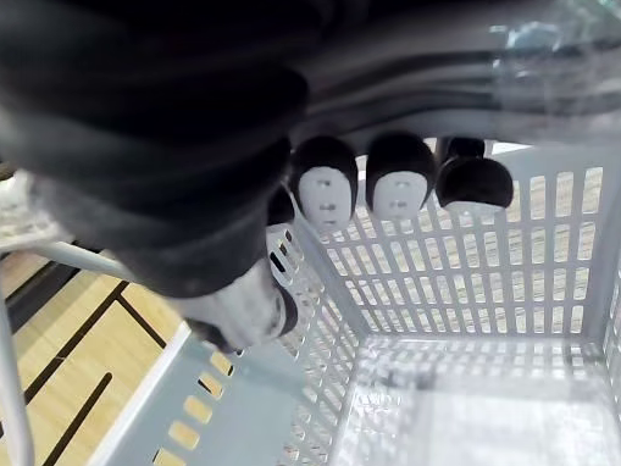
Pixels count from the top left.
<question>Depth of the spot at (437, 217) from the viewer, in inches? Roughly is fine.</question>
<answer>About 11 inches.</answer>
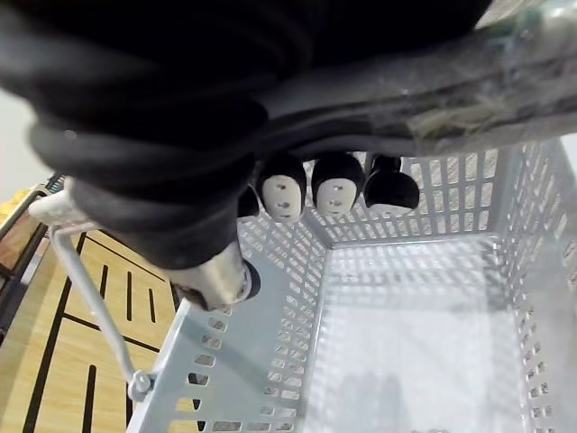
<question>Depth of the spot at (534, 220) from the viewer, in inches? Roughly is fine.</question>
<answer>About 8 inches.</answer>
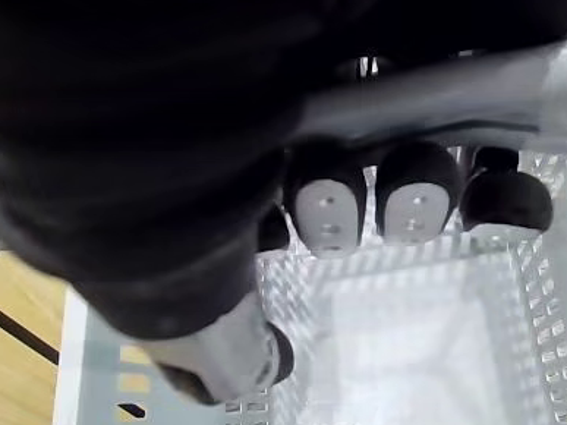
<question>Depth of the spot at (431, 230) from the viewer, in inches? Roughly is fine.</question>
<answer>About 4 inches.</answer>
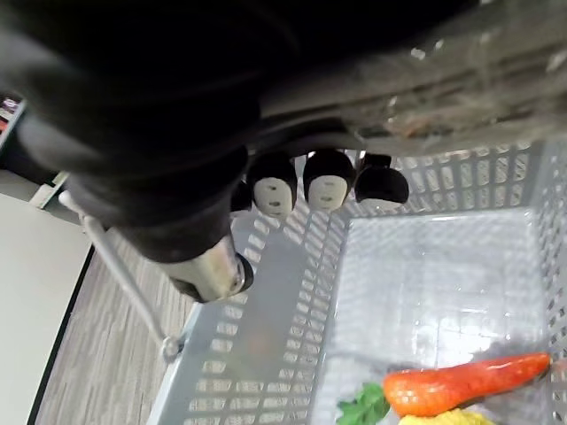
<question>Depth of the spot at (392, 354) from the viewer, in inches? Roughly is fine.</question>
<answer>About 11 inches.</answer>
